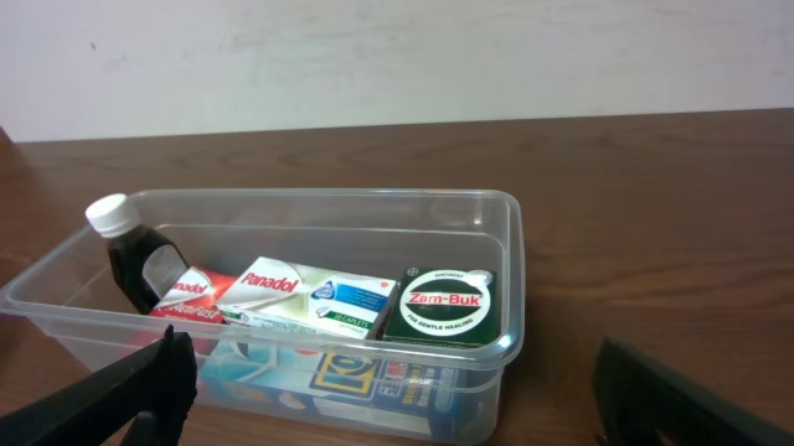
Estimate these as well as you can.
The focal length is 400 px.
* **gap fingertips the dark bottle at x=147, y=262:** 29 centimeters
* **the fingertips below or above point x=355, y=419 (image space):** above
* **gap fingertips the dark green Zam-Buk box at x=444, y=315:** 15 centimeters
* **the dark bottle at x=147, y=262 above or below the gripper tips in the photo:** above
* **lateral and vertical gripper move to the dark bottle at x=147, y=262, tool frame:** 19 centimeters to the left / 9 centimeters down
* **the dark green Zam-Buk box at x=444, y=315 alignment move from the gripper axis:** 3 centimeters to the right / 8 centimeters down
